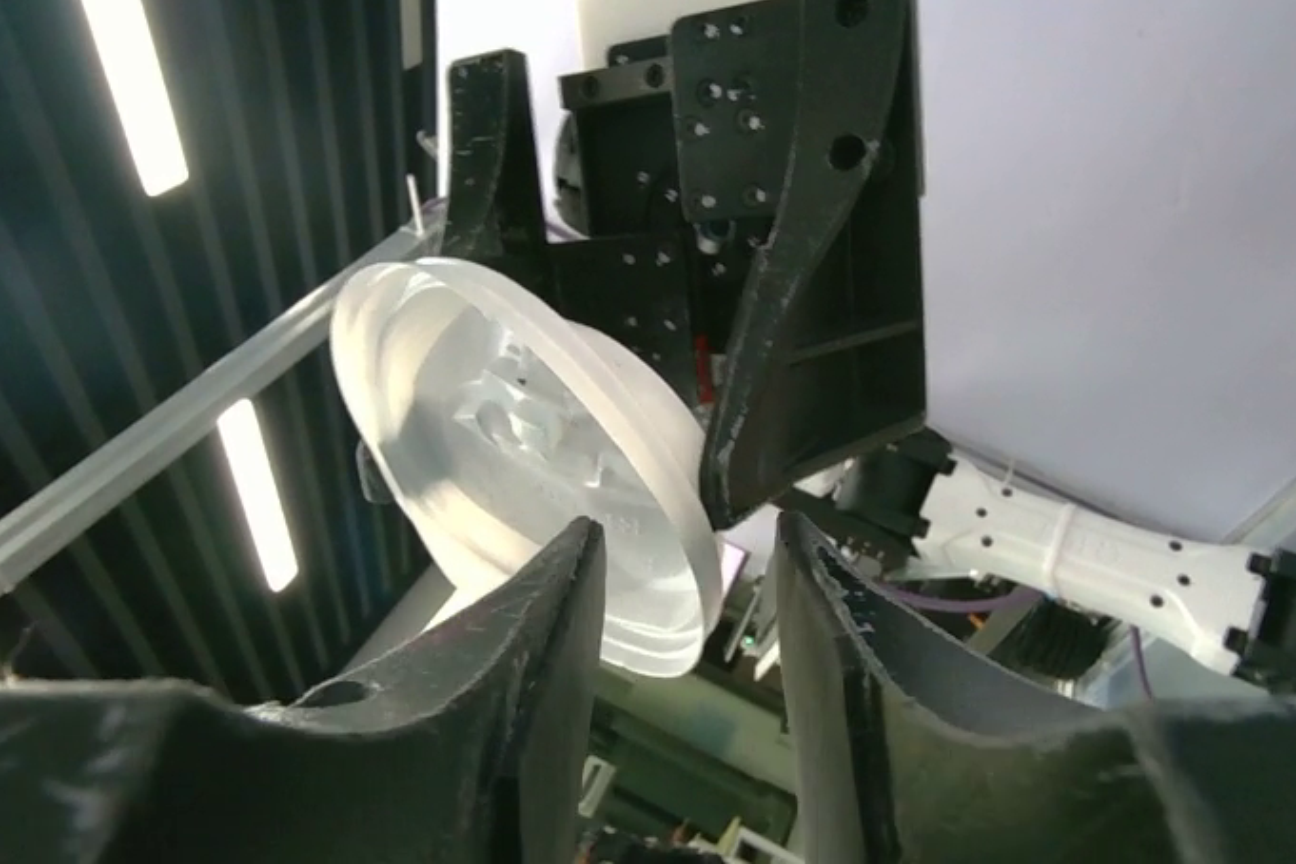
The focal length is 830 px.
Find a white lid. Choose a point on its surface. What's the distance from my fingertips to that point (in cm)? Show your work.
Where the fingertips would meet: at (690, 526), depth ≈ 14.9 cm
White lid: at (524, 425), depth ≈ 16.6 cm
Ahead = object depth - fingertip depth = 16.6 - 14.9 = 1.7 cm
Right of the fingertips ≈ -3.4 cm
Down from the fingertips ≈ -1.8 cm
Distance = √(ahead² + right² + down²) = √(1.7² + (-3.4)² + (-1.8)²) = 4.2 cm
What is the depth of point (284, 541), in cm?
381.4
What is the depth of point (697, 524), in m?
0.14
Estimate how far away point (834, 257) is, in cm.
18.3
